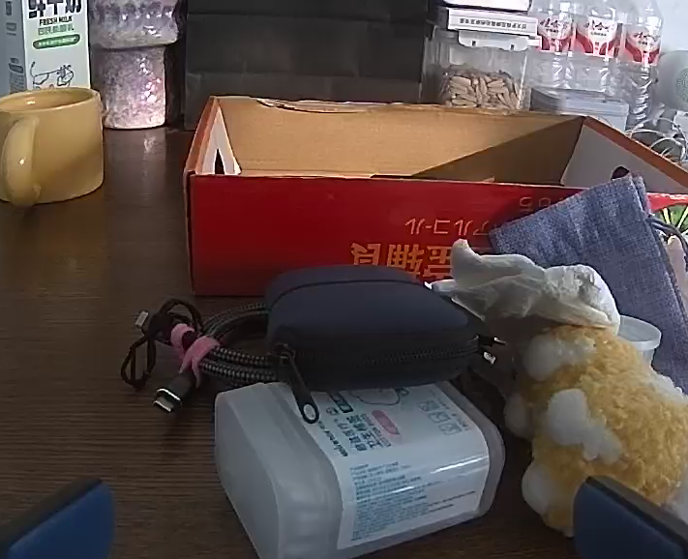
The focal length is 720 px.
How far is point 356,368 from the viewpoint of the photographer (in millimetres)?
240

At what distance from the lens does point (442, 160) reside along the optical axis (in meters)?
0.621

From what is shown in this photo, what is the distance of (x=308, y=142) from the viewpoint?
0.602 meters

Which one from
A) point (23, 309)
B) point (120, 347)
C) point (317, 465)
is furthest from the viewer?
point (23, 309)

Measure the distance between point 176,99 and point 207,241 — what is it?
46.1 centimetres

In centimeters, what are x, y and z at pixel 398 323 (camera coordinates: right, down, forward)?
(1.9, 1.5, 24.9)

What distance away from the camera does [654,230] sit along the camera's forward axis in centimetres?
37.5

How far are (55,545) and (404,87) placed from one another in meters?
0.718

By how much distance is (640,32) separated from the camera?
0.824 meters

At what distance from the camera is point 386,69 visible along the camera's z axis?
76.2 centimetres

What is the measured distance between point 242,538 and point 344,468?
5.8cm

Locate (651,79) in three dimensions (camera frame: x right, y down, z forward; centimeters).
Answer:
(40.2, -26.4, 86.2)

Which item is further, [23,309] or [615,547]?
[23,309]

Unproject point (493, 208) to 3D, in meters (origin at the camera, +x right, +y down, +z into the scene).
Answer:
(0.083, -0.040, 0.397)

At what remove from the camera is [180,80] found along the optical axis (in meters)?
0.793

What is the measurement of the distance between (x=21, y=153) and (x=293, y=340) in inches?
13.32

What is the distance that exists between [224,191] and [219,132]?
16.8 cm

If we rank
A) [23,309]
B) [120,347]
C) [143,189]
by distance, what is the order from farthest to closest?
[143,189], [23,309], [120,347]

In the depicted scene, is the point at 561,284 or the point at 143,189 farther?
the point at 143,189

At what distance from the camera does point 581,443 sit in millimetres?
224

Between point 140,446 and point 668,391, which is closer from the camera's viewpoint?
point 668,391

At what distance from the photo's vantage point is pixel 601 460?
219mm

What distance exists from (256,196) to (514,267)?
0.161m
